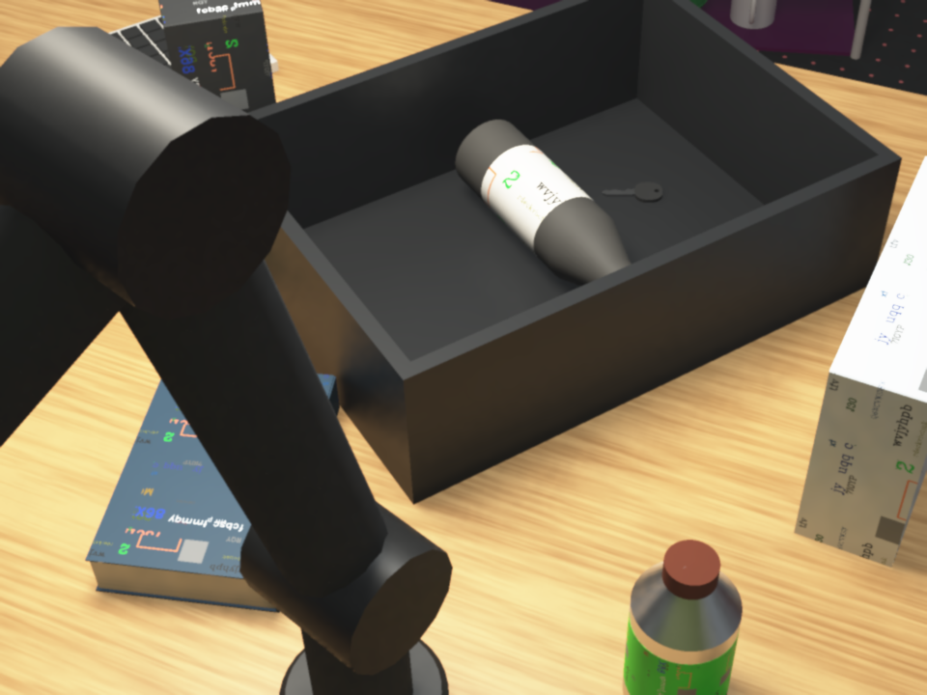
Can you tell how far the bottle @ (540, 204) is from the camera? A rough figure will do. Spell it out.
one hundred eight centimetres
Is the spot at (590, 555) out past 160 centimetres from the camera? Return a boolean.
false
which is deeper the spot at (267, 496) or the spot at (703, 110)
the spot at (703, 110)
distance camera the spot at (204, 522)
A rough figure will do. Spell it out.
ninety-one centimetres
